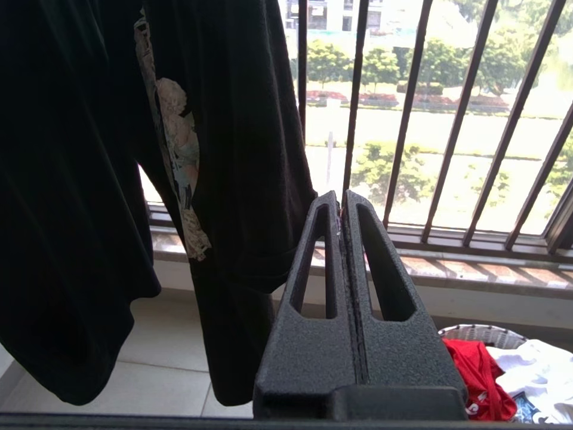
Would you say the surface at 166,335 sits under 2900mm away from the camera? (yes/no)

Yes

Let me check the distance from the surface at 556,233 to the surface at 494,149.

362mm

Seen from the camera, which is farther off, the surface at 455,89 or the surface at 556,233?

The surface at 556,233

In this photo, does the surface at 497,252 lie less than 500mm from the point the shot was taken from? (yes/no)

No

